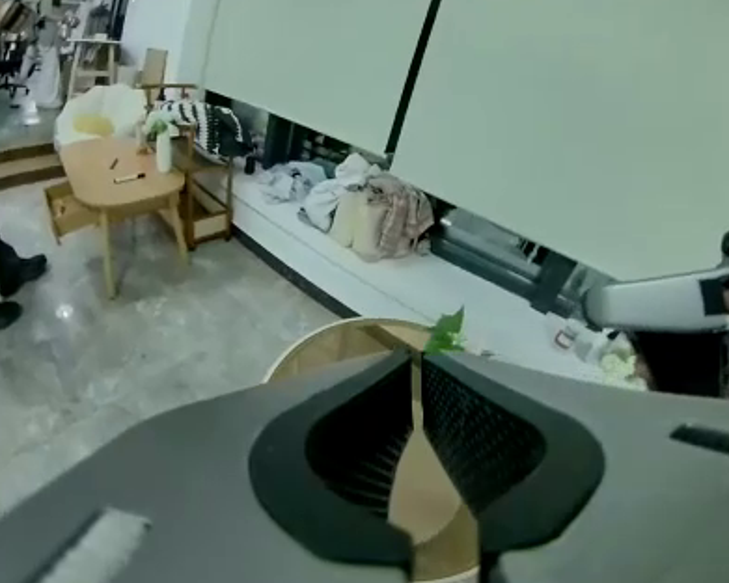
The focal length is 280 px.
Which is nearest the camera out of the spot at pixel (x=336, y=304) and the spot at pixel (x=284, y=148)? spot at pixel (x=336, y=304)
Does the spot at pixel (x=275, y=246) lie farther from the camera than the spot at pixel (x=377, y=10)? Yes
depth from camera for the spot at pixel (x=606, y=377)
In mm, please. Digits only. 814
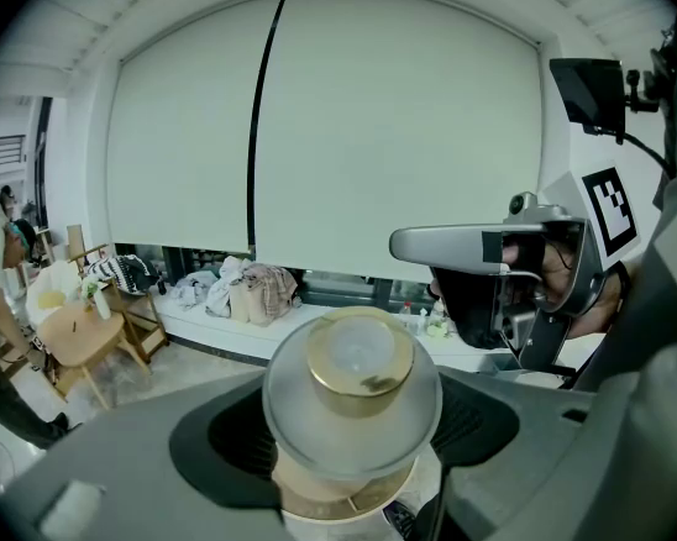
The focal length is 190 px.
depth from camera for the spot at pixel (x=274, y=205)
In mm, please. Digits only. 1001
